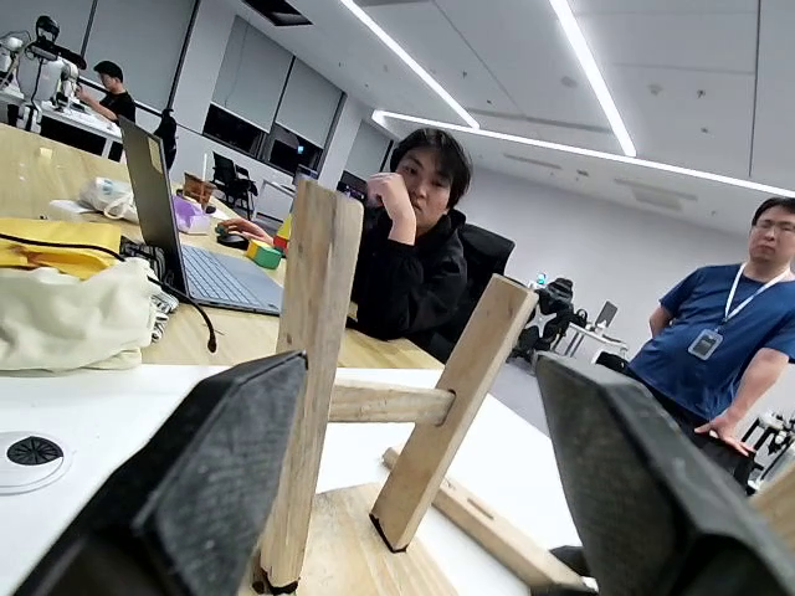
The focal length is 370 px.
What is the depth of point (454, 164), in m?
0.83
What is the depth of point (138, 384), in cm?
35.9
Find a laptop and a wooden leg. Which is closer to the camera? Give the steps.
Laptop: pixel (219, 279), depth ≈ 69.6 cm
Wooden leg: pixel (503, 309), depth ≈ 23.8 cm
Comparison: 23.8 < 69.6
Closer to the camera: wooden leg
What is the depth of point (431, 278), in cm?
86.7
